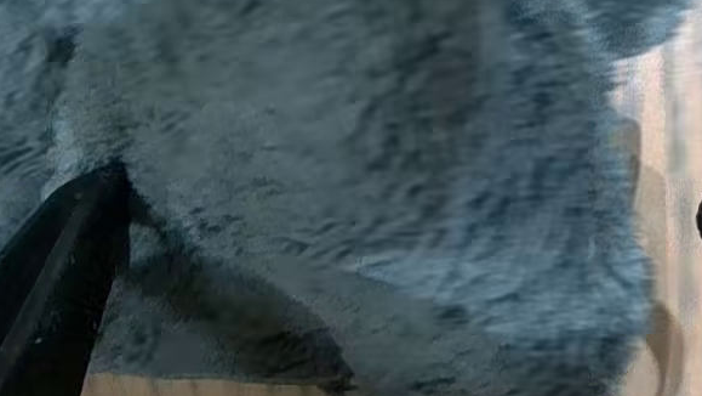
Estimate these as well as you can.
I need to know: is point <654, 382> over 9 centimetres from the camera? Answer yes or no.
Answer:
yes
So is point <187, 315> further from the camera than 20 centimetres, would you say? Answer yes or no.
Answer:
no
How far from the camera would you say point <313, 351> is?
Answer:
13.3 centimetres
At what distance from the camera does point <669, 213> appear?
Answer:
15.6 centimetres
